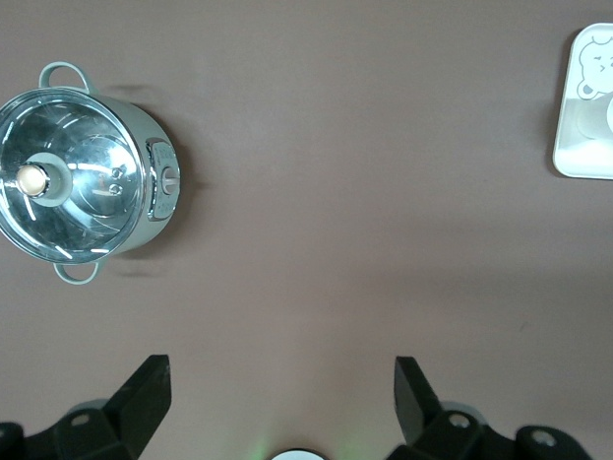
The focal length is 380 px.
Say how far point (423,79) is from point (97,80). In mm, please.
529 mm

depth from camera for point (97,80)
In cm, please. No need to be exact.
63 cm

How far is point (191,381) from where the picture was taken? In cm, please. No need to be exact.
70 cm

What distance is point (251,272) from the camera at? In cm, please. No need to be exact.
66 cm

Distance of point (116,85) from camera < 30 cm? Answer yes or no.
no

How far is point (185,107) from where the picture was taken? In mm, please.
625 mm

